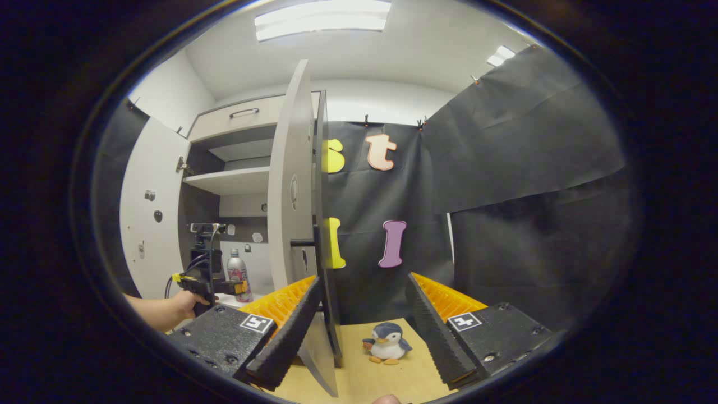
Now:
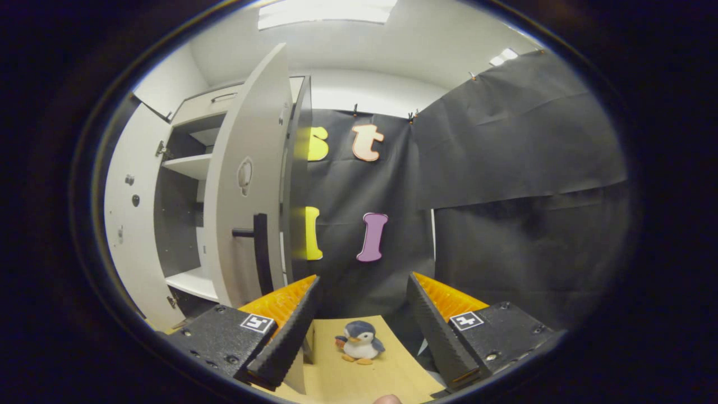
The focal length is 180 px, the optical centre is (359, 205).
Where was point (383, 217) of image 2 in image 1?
[402, 224]
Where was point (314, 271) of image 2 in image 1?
[339, 279]
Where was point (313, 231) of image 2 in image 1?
[335, 241]
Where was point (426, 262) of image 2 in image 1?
[444, 265]
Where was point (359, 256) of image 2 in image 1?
[381, 262]
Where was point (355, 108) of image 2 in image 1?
[366, 118]
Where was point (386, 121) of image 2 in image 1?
[397, 130]
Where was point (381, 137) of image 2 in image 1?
[394, 146]
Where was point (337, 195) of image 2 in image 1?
[356, 205]
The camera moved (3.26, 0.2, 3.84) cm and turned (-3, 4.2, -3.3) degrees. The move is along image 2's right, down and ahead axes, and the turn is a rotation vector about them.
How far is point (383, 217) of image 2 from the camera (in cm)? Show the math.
Match in image 1: (402, 224)
Lens distortion: small
With the camera's turn undone = (402, 224) rotated by (3, -4.2, 3.3) degrees = (387, 216)
Shift in x = 387 - 383 = 4 px, too small to triangulate
Depth by eye ≈ 94.8 cm
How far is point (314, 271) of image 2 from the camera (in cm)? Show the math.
Match in image 1: (339, 279)
Lens distortion: too large to triangulate
Depth by eye ≈ 85.2 cm
